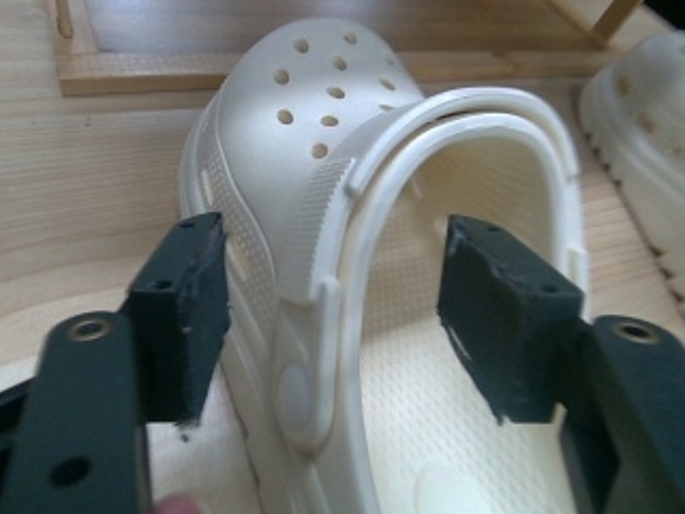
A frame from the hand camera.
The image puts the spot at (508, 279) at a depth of 86 mm.
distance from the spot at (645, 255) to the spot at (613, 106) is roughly 113 mm
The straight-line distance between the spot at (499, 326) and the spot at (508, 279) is 9 mm.
